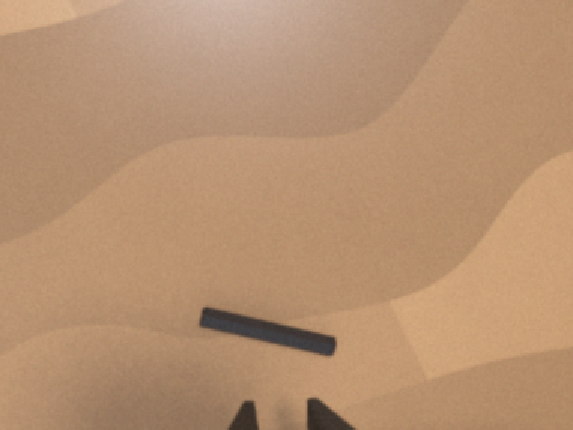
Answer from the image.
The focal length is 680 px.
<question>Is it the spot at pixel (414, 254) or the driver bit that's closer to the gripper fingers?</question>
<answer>the driver bit</answer>
